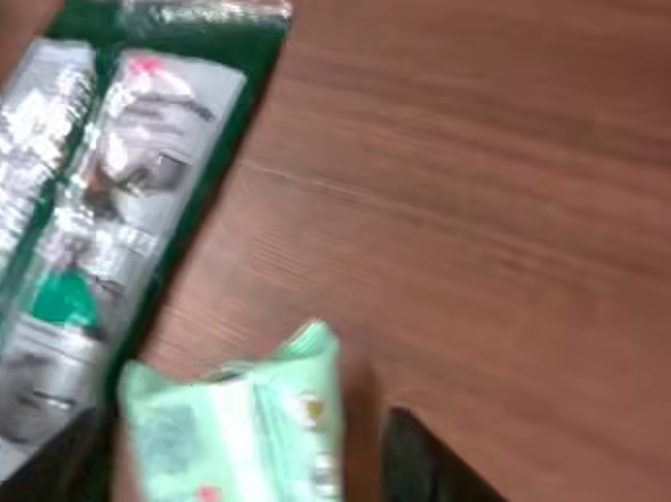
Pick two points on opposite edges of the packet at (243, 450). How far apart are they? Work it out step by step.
Real size ≈ 7.2 cm
Opposite edges: (132, 464), (343, 438)
Apparent size = √((343 - 132)² + (464 - 438)²) = 213 px
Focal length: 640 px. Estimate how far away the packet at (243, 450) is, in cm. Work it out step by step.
Distance = focal length × real size / apparent size = 640 × 7.2 / 213 = 21.6 cm
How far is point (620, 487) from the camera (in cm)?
19.4
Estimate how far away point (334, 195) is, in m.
0.261
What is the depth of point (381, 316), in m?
0.236
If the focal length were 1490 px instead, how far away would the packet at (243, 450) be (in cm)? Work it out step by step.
Distance = focal length × real size / apparent size = 1490 × 7.2 / 213 = 50.4 cm
